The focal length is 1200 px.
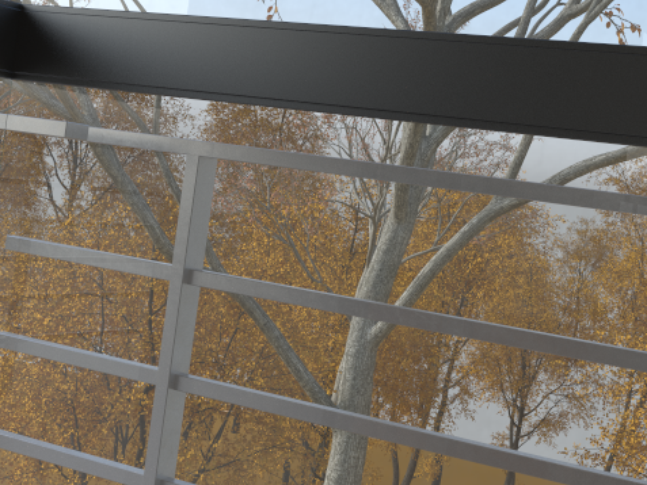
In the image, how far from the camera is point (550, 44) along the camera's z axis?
1.16 metres

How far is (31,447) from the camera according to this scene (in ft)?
20.6

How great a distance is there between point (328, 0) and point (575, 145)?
3.22 feet

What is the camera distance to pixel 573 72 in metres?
1.14

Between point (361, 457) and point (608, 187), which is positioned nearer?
point (608, 187)

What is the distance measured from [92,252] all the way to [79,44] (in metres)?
5.04

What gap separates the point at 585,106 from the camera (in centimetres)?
114

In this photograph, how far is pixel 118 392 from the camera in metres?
37.6

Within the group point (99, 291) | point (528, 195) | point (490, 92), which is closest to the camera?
point (490, 92)

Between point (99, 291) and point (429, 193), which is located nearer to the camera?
point (99, 291)

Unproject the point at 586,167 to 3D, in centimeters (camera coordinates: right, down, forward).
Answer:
(272, -78, 1230)

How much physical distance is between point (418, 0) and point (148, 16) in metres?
11.1

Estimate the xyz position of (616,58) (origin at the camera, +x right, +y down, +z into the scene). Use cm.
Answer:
(28, -17, 112)

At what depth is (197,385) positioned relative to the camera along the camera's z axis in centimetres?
612

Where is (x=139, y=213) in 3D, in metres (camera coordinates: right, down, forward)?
(-2.09, -0.33, 13.73)

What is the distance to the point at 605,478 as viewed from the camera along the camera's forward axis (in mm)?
5128

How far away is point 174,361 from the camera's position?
6.15 metres

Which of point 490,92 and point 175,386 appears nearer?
point 490,92

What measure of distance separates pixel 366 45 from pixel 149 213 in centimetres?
1256

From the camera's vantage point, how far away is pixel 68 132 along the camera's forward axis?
254 inches

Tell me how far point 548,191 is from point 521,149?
791 cm

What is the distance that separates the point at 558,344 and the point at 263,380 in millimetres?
33010

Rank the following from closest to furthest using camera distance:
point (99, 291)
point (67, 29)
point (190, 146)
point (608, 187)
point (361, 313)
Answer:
point (67, 29)
point (608, 187)
point (361, 313)
point (190, 146)
point (99, 291)
